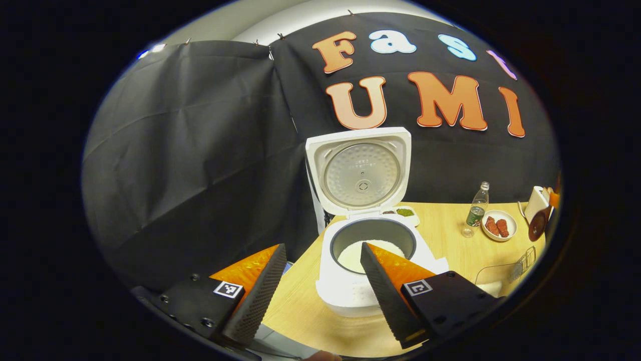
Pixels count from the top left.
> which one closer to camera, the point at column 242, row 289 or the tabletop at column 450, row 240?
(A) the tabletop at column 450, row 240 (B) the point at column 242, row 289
B
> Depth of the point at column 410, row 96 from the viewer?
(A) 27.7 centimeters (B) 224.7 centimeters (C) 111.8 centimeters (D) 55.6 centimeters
D
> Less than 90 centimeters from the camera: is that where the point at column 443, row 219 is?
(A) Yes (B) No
A
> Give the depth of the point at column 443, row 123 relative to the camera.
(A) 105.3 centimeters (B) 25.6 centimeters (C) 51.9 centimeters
C
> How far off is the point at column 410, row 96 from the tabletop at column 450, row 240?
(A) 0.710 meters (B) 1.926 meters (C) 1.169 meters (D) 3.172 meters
A
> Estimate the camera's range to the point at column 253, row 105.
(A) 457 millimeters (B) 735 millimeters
B
